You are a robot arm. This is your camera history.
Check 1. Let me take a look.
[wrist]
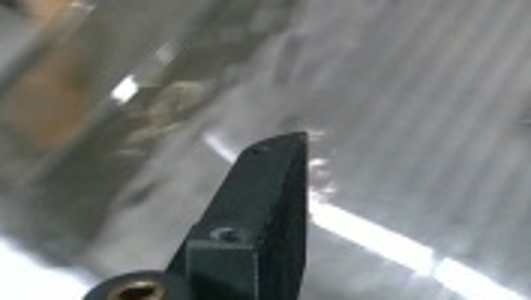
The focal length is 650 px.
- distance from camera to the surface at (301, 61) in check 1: 24 centimetres
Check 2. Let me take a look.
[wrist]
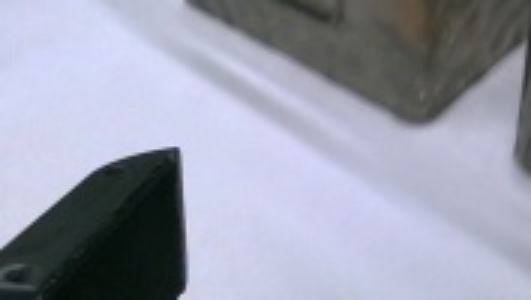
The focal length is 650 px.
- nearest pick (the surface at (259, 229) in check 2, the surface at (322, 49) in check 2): the surface at (259, 229) in check 2
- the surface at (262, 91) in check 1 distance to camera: 24 centimetres
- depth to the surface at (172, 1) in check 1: 22 centimetres
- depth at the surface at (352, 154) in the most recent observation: 23 centimetres
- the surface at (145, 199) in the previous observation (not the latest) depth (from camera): 24 centimetres
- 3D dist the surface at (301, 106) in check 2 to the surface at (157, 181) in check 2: 16 centimetres
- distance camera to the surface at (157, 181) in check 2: 9 centimetres
